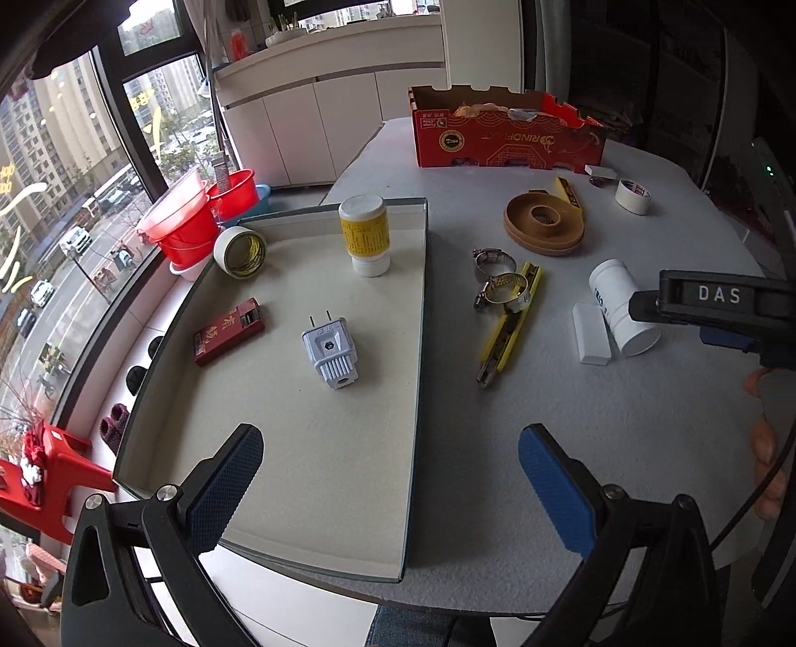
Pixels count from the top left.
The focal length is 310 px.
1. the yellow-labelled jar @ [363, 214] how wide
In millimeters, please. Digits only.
34
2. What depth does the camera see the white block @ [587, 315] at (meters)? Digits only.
0.198
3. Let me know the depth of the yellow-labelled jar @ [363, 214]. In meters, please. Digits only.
0.201
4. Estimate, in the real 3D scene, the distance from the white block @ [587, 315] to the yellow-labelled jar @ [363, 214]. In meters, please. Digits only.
0.182
